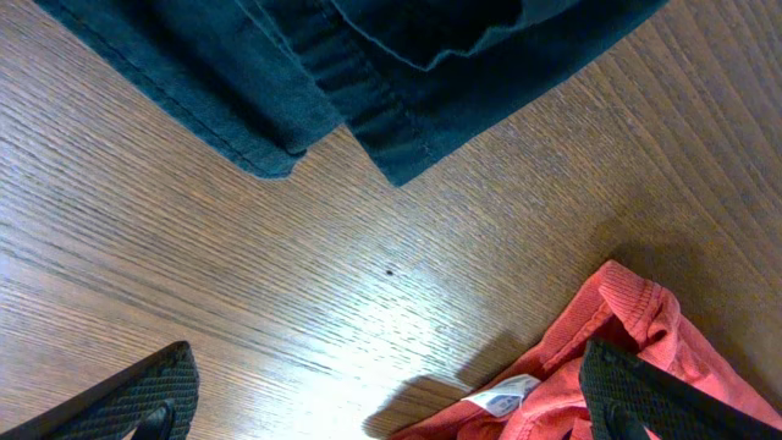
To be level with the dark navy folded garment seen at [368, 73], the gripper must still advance 0.7 inches.
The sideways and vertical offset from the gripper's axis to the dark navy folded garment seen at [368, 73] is 0.2 inches left and 2.5 inches up.
